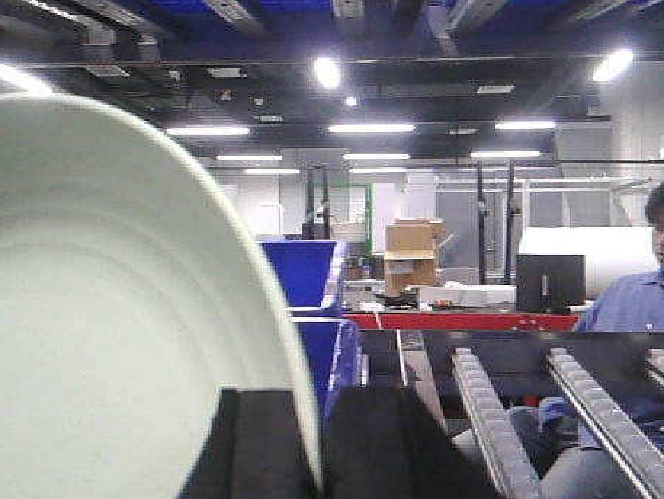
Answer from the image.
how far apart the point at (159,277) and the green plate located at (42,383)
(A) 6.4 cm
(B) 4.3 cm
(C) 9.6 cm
B
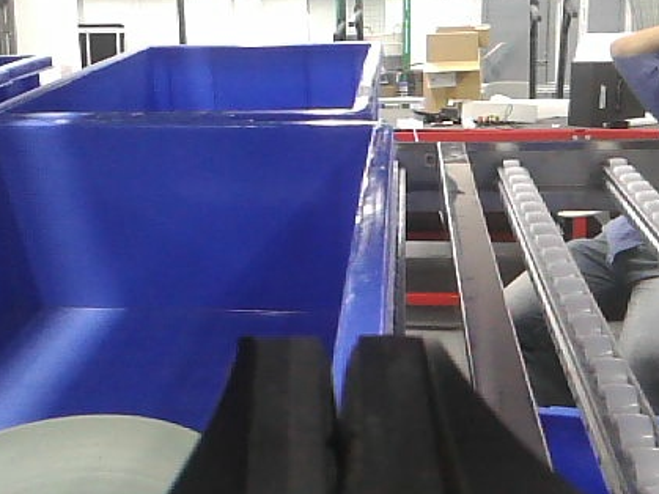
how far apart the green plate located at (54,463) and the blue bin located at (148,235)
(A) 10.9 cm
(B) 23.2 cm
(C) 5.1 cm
B
